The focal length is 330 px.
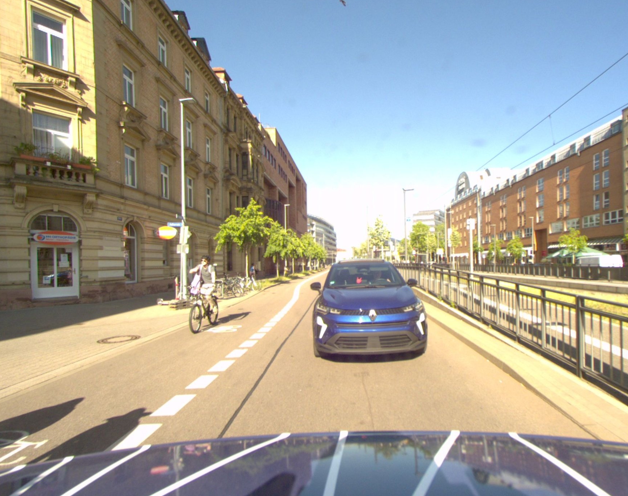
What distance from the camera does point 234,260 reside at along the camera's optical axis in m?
30.6

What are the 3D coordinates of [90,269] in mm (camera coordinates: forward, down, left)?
(14369, 940, 8990)

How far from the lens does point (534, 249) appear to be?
57347 mm

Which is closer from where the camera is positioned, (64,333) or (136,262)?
(64,333)

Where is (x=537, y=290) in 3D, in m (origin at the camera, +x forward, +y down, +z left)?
(15.66, 2.16, -11.47)

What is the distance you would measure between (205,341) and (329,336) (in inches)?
166

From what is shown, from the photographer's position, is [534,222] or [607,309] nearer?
[607,309]

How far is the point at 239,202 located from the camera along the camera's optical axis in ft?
106

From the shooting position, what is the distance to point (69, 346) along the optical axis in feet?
24.9

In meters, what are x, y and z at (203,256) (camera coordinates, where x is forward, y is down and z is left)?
(24.14, 0.67, 7.64)

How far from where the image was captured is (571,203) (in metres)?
47.1

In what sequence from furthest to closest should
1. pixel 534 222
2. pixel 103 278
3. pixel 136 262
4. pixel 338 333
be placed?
pixel 534 222
pixel 136 262
pixel 103 278
pixel 338 333

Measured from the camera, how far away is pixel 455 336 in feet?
20.3

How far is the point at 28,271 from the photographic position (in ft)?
43.6

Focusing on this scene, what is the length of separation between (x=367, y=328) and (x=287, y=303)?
398 inches

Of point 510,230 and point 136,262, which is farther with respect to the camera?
point 510,230

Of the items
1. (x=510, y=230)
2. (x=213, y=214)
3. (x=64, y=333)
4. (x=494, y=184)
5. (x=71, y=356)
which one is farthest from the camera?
(x=494, y=184)

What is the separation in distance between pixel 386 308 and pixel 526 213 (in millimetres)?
69458

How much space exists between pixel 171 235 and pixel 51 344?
425 inches

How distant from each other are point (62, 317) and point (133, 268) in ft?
19.8

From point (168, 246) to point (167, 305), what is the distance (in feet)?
26.0

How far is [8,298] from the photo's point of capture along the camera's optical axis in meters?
12.7

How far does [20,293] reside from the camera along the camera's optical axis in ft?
42.5
